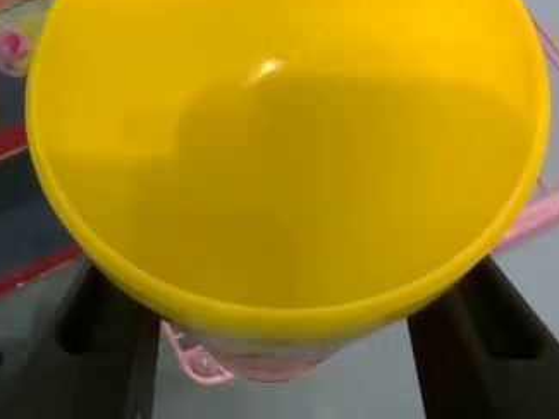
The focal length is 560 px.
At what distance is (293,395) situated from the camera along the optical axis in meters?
1.181

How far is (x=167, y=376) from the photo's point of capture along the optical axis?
1146 mm

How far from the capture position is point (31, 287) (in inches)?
45.89

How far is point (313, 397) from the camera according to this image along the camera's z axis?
1193 millimetres

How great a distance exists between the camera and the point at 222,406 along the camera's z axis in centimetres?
116.4

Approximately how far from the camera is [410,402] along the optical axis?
3.950 feet
